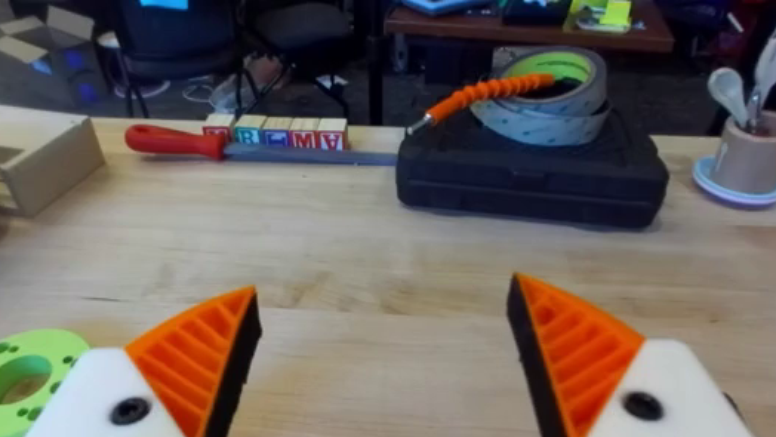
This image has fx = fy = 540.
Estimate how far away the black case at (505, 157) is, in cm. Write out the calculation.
True size ≈ 22.3 cm
Edge pixels: (400, 147), (667, 173)
Size in the image = √((667 - 400)² + (173 - 147)²) = 268 px
Depth = focal length × true size / size in the image = 540 × 22.3 / 268 = 44.9 cm
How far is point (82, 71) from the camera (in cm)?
287.3
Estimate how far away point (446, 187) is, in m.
0.48
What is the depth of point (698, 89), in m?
2.67
